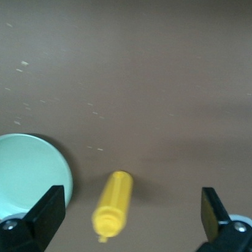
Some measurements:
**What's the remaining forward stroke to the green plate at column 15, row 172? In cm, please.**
About 32.1 centimeters along the axis.

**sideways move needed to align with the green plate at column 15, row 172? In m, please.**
Should be 0.272 meters to the left.

